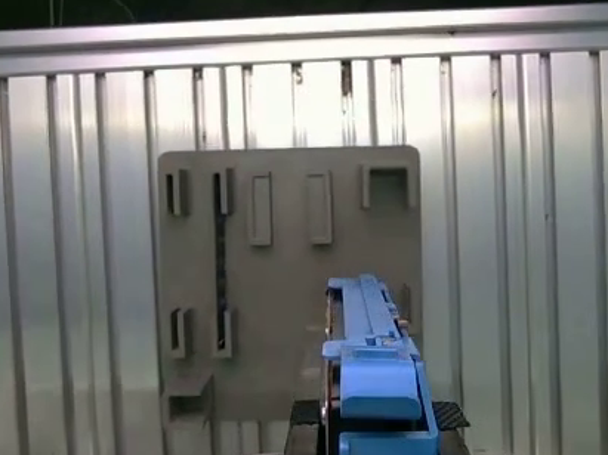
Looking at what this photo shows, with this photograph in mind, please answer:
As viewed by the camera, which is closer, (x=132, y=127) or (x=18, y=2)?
(x=132, y=127)

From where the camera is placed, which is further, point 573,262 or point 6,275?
point 6,275

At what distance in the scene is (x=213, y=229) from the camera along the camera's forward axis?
0.468 metres

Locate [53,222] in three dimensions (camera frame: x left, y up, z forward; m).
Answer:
(0.203, 0.005, 0.487)

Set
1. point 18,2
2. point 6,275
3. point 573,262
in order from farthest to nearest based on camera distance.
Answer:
point 18,2 > point 6,275 > point 573,262

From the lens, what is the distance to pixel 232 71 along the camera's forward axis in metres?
0.469

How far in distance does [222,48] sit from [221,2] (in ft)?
2.984

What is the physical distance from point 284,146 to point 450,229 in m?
0.149

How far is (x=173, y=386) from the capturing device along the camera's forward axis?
457mm

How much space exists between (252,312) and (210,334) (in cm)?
3.7

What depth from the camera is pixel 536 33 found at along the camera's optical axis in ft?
1.496

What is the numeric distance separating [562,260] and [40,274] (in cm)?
42.4

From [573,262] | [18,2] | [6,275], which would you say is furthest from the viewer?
[18,2]

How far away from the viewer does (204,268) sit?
47.2 centimetres

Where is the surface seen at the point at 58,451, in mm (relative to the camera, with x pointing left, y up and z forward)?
(202, -185, 499)

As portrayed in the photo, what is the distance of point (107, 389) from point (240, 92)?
26.6 centimetres

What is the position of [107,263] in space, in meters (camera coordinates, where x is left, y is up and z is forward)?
(0.160, -0.029, 0.490)

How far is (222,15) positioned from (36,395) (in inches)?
39.77

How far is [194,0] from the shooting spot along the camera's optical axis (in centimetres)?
130.1

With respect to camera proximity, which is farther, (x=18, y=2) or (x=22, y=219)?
(x=18, y=2)

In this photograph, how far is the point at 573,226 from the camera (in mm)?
460

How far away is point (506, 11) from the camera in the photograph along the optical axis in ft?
1.480

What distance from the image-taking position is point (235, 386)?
479mm
